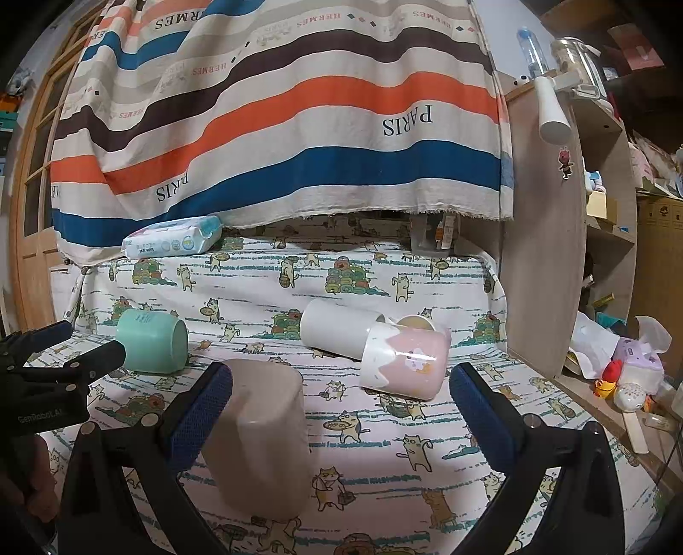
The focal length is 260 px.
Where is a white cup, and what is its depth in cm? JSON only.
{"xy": [335, 328], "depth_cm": 37.1}
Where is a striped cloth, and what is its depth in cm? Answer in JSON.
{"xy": [250, 112], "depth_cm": 39.0}
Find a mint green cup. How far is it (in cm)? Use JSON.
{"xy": [153, 338], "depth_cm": 26.6}
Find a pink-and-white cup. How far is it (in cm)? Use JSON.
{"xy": [404, 361], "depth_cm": 26.2}
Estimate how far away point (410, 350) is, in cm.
26.6
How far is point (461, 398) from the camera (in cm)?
9.3
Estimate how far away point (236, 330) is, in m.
0.452
